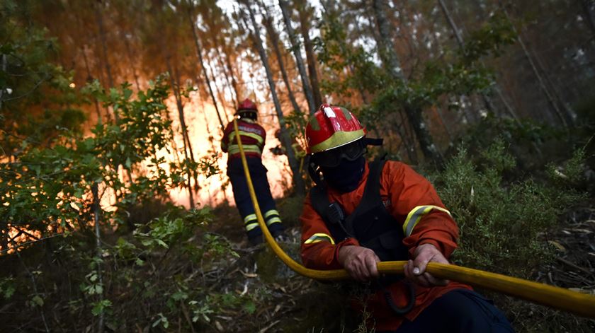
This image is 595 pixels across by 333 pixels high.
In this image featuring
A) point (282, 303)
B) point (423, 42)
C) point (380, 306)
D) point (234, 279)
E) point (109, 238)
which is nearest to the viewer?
point (380, 306)

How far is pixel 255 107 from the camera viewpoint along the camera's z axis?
5.76 m

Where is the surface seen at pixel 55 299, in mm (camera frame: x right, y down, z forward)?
(-2269, 1249, 2941)

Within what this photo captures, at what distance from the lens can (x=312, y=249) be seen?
2049 mm

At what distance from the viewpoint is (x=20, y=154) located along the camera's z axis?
309cm

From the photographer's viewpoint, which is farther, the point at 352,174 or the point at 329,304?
the point at 329,304

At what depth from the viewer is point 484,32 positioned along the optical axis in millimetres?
5223

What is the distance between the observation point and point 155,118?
2920 mm

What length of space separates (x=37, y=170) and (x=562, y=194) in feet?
13.6

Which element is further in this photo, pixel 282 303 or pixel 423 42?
pixel 423 42

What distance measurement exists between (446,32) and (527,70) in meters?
7.53

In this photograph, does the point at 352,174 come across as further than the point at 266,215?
No

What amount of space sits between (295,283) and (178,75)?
39.0 feet

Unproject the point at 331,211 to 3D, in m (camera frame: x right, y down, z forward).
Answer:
(0.23, 0.30, 2.13)

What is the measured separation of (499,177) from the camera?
2.97m

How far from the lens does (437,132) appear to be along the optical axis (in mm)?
18562

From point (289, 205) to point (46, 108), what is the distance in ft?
22.4

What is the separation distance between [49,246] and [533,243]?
394cm

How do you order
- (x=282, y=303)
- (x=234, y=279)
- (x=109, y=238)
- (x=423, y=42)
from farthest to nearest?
(x=423, y=42), (x=109, y=238), (x=234, y=279), (x=282, y=303)

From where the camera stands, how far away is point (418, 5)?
13.6 metres

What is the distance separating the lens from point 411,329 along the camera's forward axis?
5.82 feet

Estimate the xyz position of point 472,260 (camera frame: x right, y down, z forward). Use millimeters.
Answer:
(1376, 742, 2471)

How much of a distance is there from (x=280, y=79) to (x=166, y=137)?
1238cm
